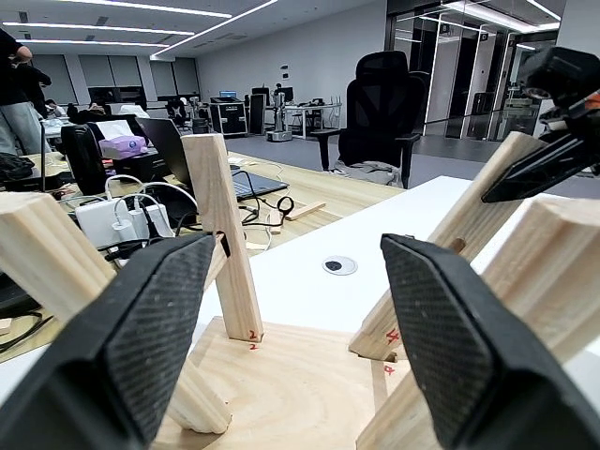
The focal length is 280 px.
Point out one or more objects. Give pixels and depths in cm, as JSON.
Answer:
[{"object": "board", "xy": [282, 394], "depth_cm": 24.6}]

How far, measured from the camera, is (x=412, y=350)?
7.8 cm

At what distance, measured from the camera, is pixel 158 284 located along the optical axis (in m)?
0.06

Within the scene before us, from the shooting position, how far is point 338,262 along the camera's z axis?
50.8 centimetres

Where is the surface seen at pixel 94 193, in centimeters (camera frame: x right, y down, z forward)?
(-64.6, -11.9, 90.3)

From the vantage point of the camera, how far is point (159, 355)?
2.55 inches

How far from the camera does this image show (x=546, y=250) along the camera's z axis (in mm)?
75

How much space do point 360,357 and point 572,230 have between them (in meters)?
0.24

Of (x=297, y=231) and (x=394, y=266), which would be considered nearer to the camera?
(x=394, y=266)

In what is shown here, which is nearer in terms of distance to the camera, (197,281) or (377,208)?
(197,281)

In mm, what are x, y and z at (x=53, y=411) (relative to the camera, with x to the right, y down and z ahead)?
(-39, 29, 45)

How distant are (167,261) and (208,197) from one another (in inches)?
6.92

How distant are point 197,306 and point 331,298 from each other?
35.4cm

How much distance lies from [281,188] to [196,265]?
842 millimetres

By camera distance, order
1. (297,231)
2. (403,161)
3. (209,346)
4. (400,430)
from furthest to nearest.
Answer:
(403,161), (297,231), (209,346), (400,430)

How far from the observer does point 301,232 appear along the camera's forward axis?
0.63 meters

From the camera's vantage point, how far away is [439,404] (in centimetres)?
6.4

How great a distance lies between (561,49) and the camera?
0.19 m
